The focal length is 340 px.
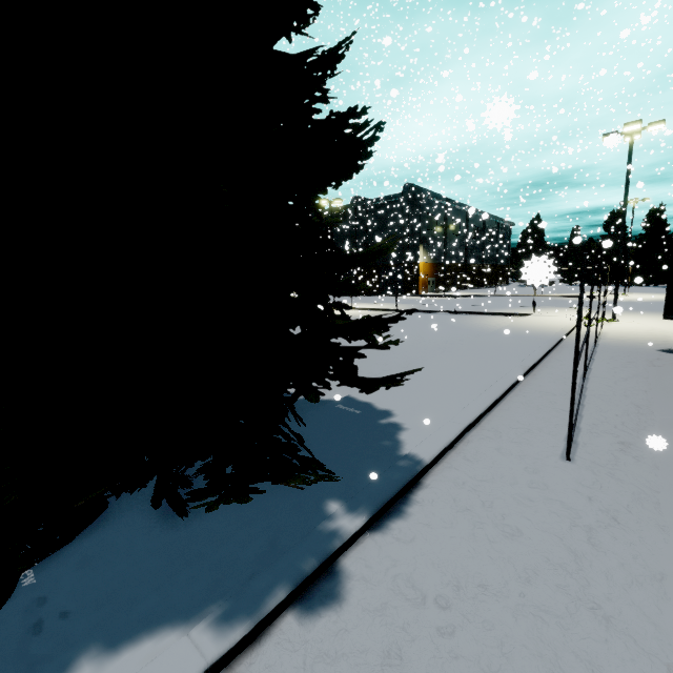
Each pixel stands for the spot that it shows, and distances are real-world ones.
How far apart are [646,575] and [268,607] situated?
141 inches

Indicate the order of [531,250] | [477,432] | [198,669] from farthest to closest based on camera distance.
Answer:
1. [531,250]
2. [477,432]
3. [198,669]

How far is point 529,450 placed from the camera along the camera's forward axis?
5496 mm

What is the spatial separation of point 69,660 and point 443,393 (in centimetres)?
706

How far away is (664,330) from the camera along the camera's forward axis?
15695mm

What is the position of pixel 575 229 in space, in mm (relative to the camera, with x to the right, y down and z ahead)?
(45633, -20359, 64188)

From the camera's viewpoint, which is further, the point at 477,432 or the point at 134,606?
the point at 477,432

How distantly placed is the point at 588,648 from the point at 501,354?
32.0 feet

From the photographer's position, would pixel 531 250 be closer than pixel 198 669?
No

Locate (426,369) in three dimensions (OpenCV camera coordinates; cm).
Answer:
(267, 98, 998)

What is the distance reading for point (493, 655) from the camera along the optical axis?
2.56m

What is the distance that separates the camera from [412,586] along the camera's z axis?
124 inches

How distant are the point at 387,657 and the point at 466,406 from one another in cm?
507

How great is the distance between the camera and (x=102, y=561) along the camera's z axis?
11.1 feet

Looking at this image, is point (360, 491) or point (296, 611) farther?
point (360, 491)

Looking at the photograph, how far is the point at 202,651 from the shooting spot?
2.50 metres

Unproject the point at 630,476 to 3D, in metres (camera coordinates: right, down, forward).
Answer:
(4.12, 1.97, 4.72)

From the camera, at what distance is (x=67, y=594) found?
3029 millimetres

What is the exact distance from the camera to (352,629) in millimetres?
2779

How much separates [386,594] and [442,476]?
6.92ft

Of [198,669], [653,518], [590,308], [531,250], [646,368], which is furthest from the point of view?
[531,250]

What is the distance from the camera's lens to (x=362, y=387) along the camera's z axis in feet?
13.6

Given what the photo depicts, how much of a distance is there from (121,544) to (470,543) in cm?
375
